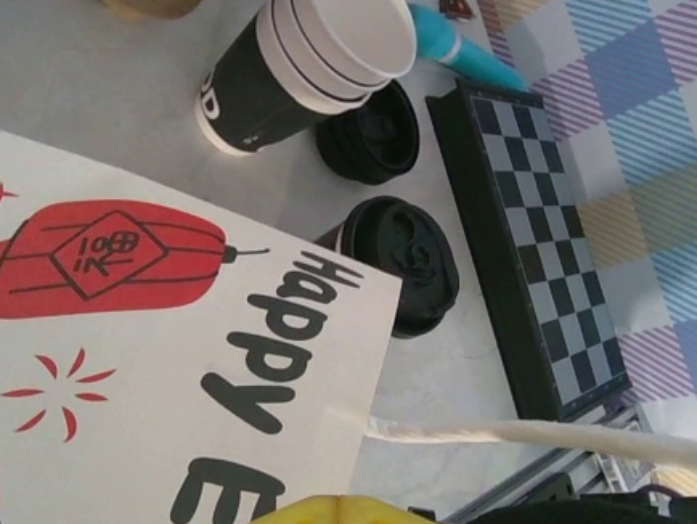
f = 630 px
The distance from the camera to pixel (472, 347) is 600 millimetres.
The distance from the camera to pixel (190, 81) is 457 millimetres.
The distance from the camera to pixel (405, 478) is 490 millimetres.
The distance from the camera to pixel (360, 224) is 370 millimetres.
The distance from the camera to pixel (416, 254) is 378 millimetres.
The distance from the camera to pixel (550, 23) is 836 millimetres.
